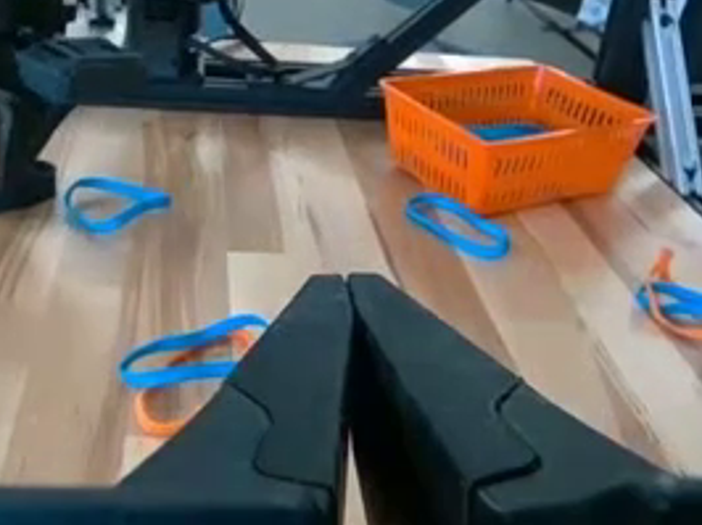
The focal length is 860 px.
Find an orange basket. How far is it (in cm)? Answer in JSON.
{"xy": [500, 175], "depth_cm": 51.3}
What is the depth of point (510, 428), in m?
0.066
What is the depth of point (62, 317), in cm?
40.1
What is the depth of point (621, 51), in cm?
65.5
